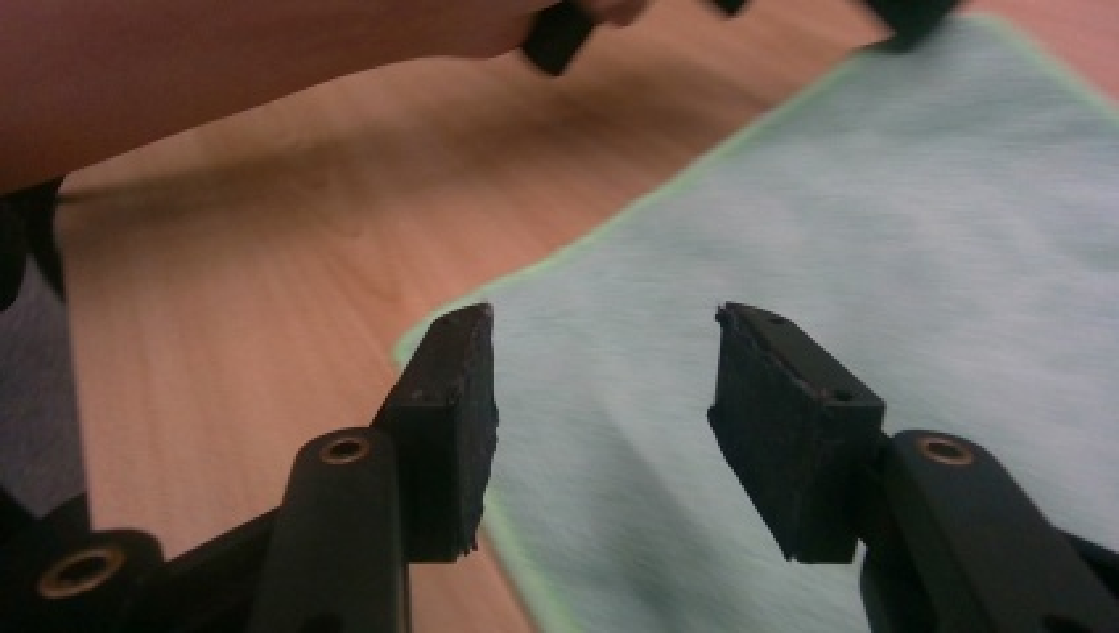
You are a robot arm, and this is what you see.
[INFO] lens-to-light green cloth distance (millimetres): 197
